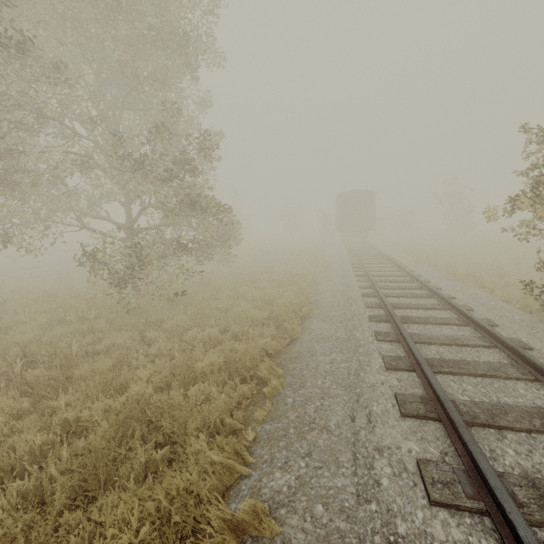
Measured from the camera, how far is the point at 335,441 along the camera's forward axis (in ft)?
10.1

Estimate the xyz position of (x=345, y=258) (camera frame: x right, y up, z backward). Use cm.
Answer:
(446, 80, -1648)

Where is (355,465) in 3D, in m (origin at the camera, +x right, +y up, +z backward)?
(0.85, -1.96, -2.76)

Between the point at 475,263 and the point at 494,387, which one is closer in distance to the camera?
the point at 494,387

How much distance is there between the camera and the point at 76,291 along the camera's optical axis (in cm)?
1044

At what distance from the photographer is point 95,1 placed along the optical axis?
6.48 m

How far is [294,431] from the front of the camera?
129 inches

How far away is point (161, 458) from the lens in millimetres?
3434

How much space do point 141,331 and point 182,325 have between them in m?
1.52

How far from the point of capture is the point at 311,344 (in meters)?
5.55

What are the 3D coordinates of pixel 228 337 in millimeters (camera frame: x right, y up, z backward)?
(-1127, -1696, -7004)

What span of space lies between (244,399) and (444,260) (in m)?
14.9

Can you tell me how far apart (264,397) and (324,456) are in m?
1.71

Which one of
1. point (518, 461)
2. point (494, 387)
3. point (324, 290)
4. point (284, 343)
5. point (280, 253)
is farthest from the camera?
point (280, 253)

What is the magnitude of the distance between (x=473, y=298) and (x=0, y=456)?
34.8 feet

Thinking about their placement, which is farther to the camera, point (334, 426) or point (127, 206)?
point (127, 206)

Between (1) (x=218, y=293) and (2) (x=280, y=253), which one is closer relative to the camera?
(1) (x=218, y=293)

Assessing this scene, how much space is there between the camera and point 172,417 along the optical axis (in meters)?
3.69

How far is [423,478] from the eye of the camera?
2387 millimetres

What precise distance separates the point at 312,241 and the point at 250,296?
977 inches

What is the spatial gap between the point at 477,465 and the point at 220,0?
13.2 meters

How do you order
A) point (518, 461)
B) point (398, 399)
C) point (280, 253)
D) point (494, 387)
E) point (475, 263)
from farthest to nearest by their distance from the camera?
point (280, 253)
point (475, 263)
point (494, 387)
point (398, 399)
point (518, 461)

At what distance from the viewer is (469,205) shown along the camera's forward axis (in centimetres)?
3070
